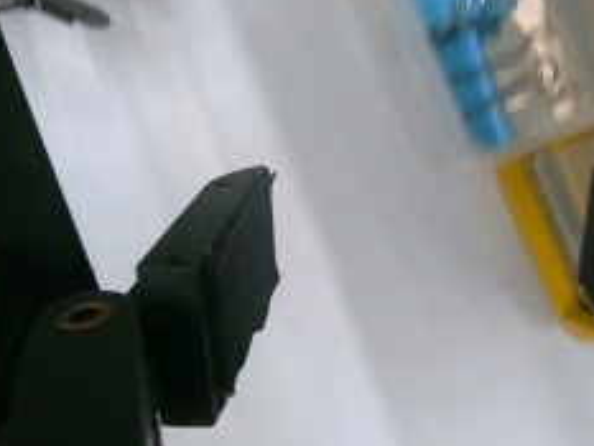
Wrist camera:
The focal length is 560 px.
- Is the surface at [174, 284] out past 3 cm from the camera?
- Yes.
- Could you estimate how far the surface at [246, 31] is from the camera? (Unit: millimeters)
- 424 mm.
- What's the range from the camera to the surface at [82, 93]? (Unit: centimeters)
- 43.4 cm.
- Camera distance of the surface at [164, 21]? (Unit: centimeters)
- 42.9 cm.
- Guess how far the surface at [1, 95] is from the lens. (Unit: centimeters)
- 50.7 cm.
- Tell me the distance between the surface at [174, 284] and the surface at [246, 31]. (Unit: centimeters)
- 38.2 cm.
